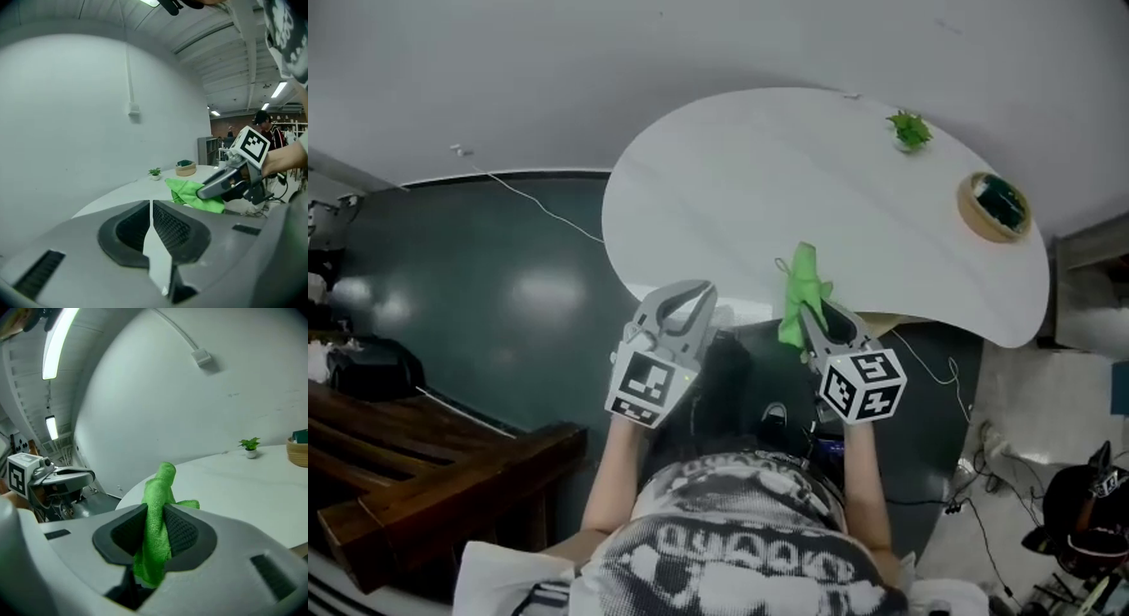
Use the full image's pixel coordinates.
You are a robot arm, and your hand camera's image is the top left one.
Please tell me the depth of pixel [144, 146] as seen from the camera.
79.1 cm

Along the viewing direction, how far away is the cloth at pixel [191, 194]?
19.6 cm

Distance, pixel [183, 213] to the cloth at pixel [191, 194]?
15.4 cm

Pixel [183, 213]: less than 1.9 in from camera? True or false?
false

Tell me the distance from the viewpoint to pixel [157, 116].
88.4 cm

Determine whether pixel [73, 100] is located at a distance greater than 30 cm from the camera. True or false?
true

